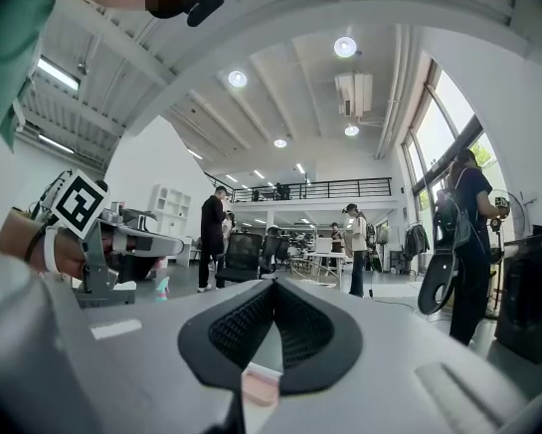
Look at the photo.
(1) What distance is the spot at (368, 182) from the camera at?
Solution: The depth is 513.0 cm.
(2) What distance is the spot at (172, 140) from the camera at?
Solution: The depth is 330.4 cm.
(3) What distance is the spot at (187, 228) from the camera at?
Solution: The depth is 396.3 cm.
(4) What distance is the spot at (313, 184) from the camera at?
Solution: The depth is 607.1 cm.
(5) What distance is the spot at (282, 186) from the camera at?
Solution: The depth is 682.2 cm.
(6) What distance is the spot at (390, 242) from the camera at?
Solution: The depth is 434.4 cm.
